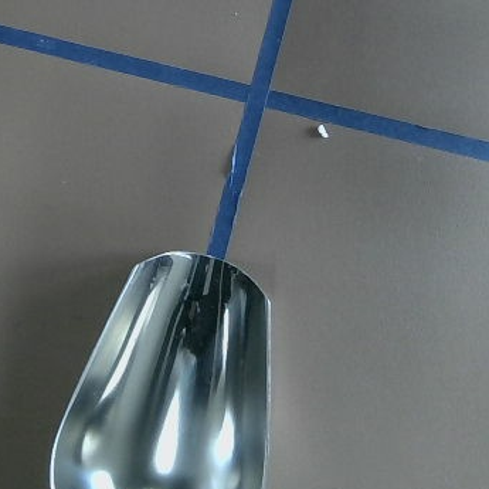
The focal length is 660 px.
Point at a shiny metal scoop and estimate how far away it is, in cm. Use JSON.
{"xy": [169, 398], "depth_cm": 31.6}
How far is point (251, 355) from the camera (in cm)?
32.7
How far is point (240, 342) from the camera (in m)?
0.327
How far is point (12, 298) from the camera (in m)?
0.349
